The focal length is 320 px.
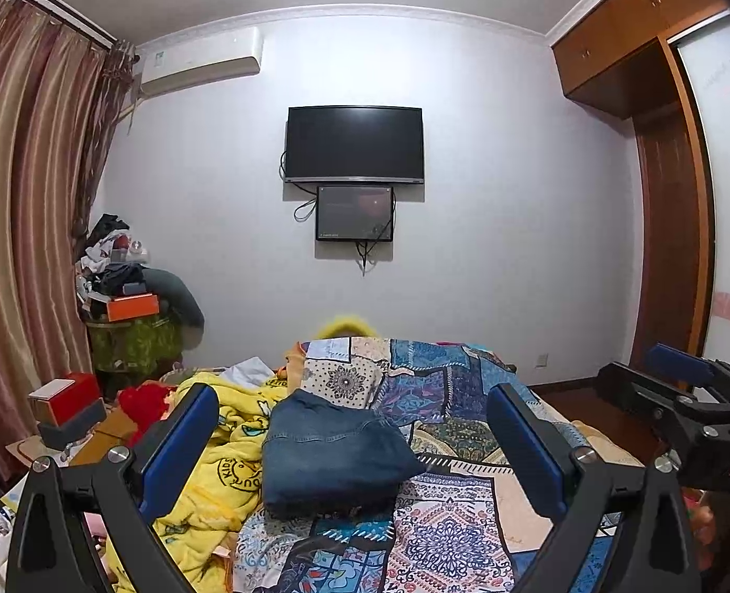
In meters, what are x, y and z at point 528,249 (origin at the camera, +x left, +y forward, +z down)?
(-0.989, 1.745, -0.282)

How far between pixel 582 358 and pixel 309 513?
221.6 centimetres

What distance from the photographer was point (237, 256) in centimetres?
168.5

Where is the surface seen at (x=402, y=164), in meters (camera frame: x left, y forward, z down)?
(-0.202, 1.585, -0.694)

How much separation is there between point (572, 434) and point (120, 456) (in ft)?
2.624

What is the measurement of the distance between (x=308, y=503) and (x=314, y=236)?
144.4cm

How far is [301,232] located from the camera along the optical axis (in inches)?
66.31

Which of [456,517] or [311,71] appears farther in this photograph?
[311,71]

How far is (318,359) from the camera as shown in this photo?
883 mm

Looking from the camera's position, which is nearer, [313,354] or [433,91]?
[313,354]

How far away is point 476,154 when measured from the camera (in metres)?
1.641

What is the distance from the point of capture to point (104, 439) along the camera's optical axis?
543mm

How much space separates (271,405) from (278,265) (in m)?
1.124

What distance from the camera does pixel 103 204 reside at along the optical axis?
1558 millimetres

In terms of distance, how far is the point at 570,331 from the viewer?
185.2 cm

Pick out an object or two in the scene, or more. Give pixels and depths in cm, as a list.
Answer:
- yellow blanket (216, 460): 50.3 cm
- patchwork bedspread (455, 544): 33.9 cm
- folded jeans (330, 455): 47.6 cm

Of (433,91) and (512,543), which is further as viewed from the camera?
(433,91)

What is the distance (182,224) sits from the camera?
5.347 ft
